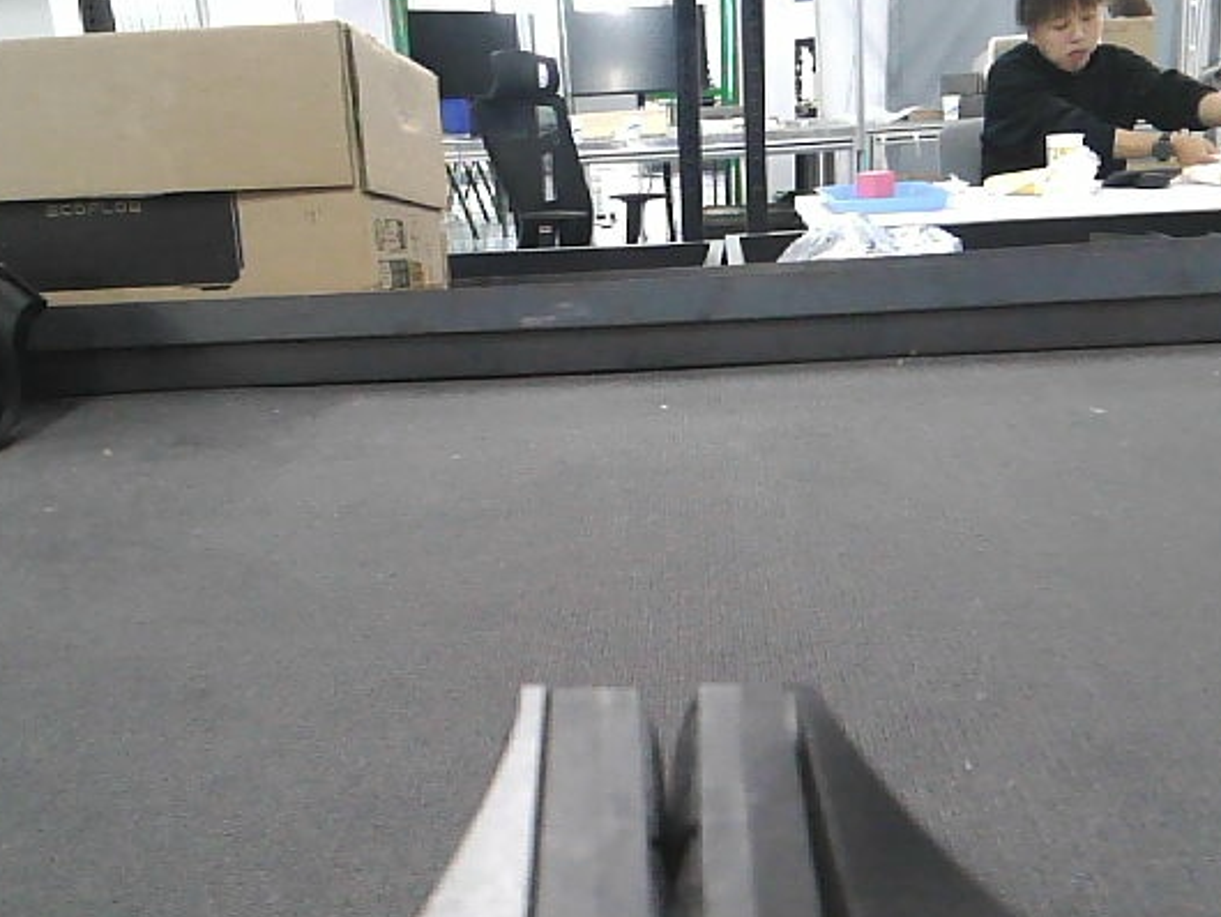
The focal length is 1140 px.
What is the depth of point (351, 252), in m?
0.95
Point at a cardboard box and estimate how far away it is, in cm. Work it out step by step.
Location: (247, 157)
Endpoints: (180, 31), (191, 296)
Size in pixels = √((191 − 180)² + (296 − 31)²) = 265 px
Physical size ≈ 20.9 cm
Distance = focal length × physical size / size in pixels = 1140 × 20.9 / 265 = 89.9 cm
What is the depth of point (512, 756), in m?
0.10
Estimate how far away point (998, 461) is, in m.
0.67
